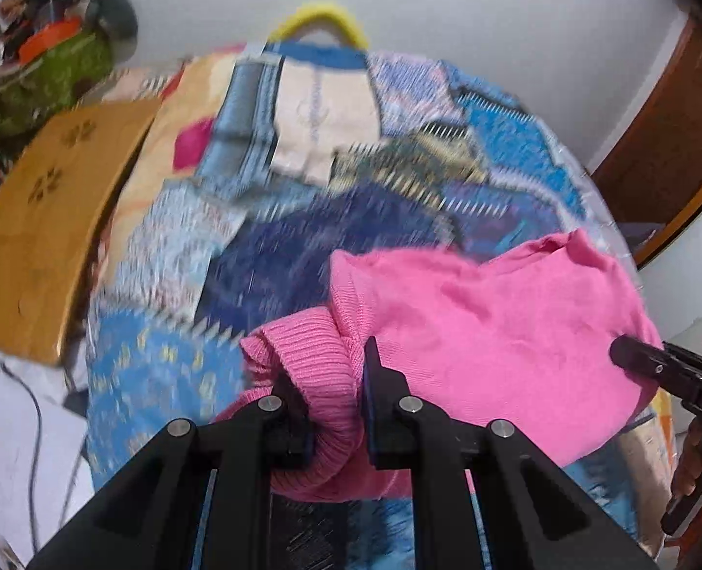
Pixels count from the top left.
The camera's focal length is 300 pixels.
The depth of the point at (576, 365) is 13.8 cm.
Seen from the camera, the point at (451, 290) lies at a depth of 15.9 cm.
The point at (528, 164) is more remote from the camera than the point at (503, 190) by 6.4 cm.
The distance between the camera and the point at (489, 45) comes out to 99.7 cm.
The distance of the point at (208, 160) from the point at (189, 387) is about 26.6 cm.
